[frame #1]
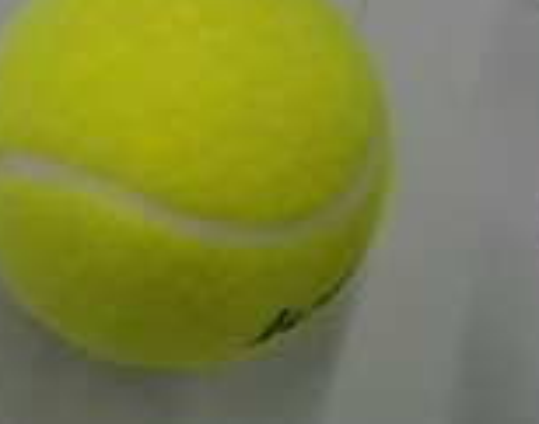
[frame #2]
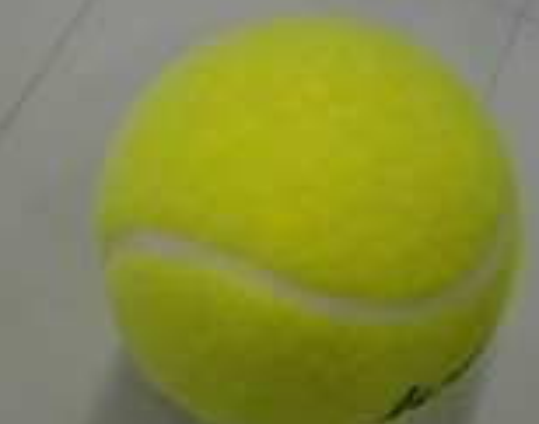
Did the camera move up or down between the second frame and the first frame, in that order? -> down
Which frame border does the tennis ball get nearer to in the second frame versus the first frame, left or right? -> right
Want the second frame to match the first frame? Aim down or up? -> down
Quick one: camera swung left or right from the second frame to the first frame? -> right
